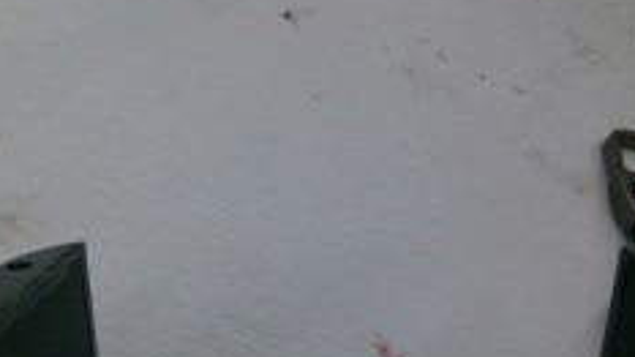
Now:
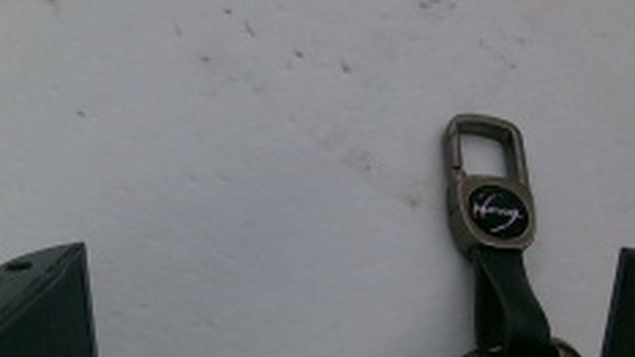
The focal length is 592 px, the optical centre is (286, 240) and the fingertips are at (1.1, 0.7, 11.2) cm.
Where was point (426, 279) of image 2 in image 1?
[596, 245]
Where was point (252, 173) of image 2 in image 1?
[449, 153]
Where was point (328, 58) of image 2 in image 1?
[505, 82]
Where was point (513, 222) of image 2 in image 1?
out of view
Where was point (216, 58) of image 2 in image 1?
[418, 72]
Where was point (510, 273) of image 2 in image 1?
out of view
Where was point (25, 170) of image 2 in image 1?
[278, 131]
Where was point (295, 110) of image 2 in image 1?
[481, 114]
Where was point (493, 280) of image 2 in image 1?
out of view
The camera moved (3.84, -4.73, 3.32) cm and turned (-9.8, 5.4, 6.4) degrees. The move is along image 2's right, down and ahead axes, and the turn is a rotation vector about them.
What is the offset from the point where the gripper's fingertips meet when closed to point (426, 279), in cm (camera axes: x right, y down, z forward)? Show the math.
Match in image 1: (596, 245)
Lens distortion: small
With the camera's turn undone = (596, 245) rotated by (9.8, -5.4, -6.4) degrees = (526, 114)
Parallax in y = 114 - 279 = -165 px
Pixels from centre = 114 - 240 = -126 px
Depth = (focal length * move down - pixels from centre * move ahead) / parallax = (592 * (-4.73) - (-126) * 3.32) / (-165) = (-2800.16 - (-418.32)) / (-165) = -2381.84 / (-165) = 14.4 cm
Right of the camera = (x - centre x) * depth / focal length = (426 - 286) * 14.4 / 592 = 3.4 cm
Down from the camera = (y - centre y) * depth / focal length = (279 - 240) * 14.4 / 592 = 0.9 cm
Offset = (right, down, depth) - fingertips = (3.4, 0.9, 14.4) - (1.1, 0.7, 11.2) = (2.3, 0.2, 3.2) cm
Would closing now pinch that exact spot? no
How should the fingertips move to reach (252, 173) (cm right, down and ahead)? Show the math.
Match in image 1: (449, 153)
Lens distortion: small
With the camera's turn undone = (449, 153) rotated by (9.8, -5.4, -6.4) degrees = (379, 34)
Parallax in y = 34 - 173 = -139 px
Pixels from centre = 34 - 240 = -206 px
Depth = (focal length * move down - pixels from centre * move ahead) / parallax = (592 * (-4.73) - (-206) * 3.32) / (-139) = (-2800.16 - (-683.92)) / (-139) = -2116.24 / (-139) = 15.2 cm
Right of the camera = (x - centre x) * depth / focal length = (252 - 286) * 15.2 / 592 = -0.9 cm
Down from the camera = (y - centre y) * depth / focal length = (173 - 240) * 15.2 / 592 = -1.7 cm
Offset = (right, down, depth) - fingertips = (-0.9, -1.7, 15.2) - (1.1, 0.7, 11.2) = (-2.0, -2.4, 4.0) cm
Would closing now pinch that exact spot? no
